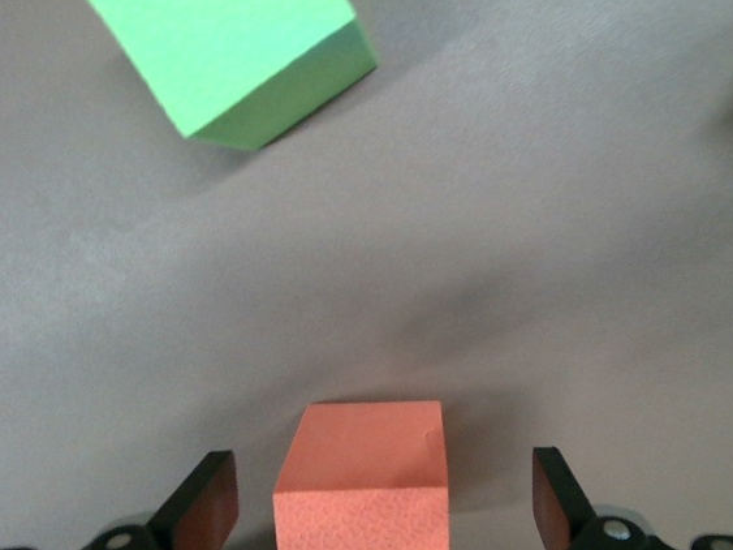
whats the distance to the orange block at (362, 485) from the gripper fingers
Around 12 millimetres.
